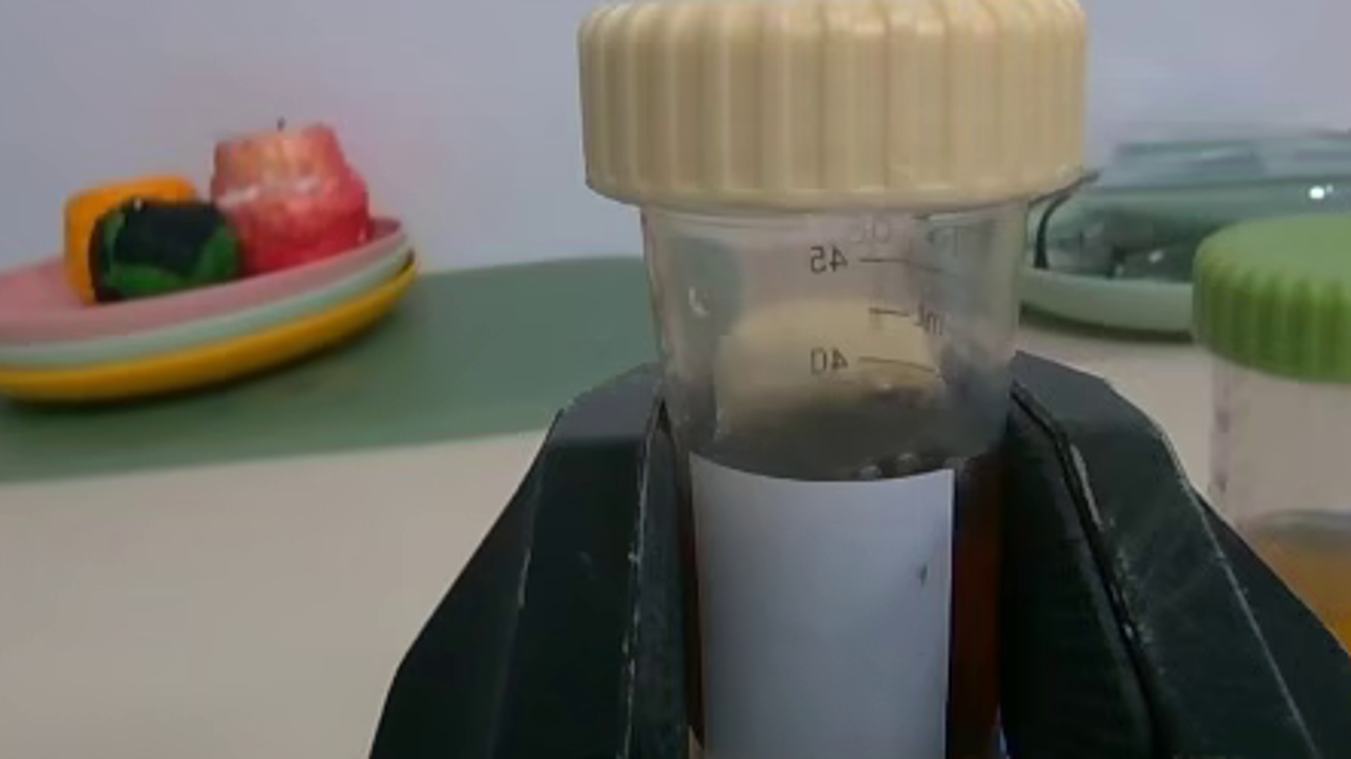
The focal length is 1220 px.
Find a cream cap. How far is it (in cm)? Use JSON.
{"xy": [831, 102], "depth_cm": 6.8}
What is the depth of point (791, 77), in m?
0.068
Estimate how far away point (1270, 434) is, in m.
0.144
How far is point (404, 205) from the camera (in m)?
0.607
